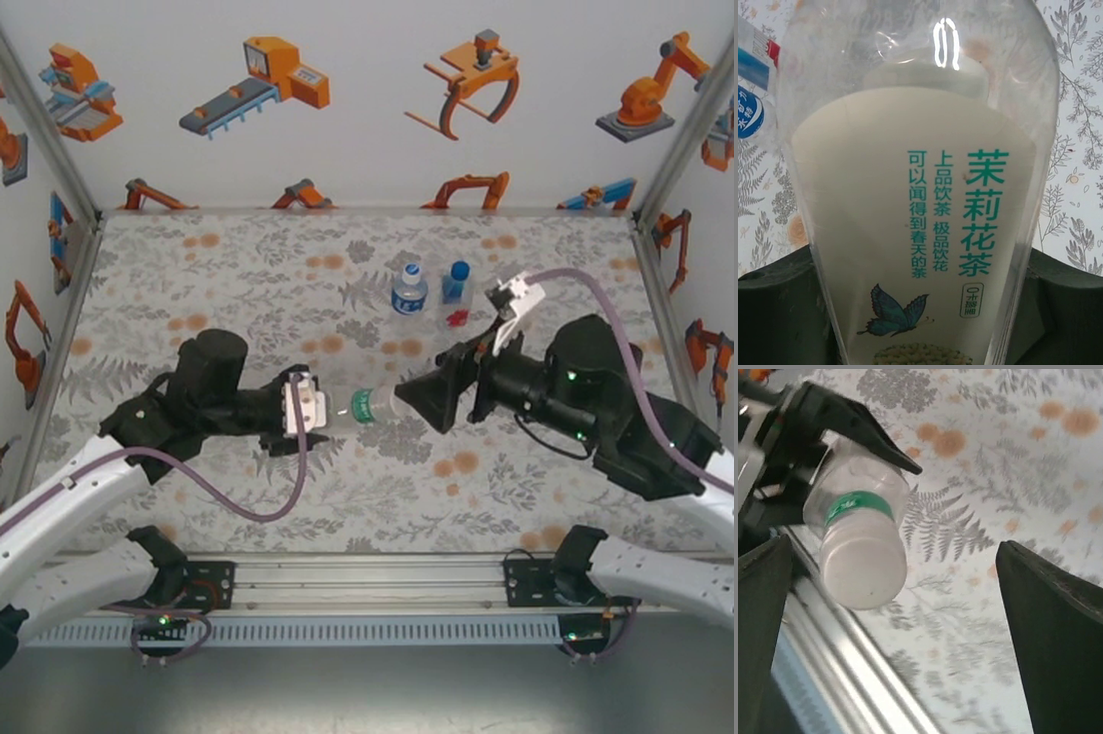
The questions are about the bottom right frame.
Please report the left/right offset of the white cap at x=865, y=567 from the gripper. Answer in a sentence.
Relative to the jaws, the side-to-side position of the white cap at x=865, y=567 is 1.3 cm to the left.
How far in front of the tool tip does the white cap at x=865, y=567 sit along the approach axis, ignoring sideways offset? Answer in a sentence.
Looking down the gripper's axis, the fingertips are behind the white cap at x=865, y=567 by 1.1 cm.
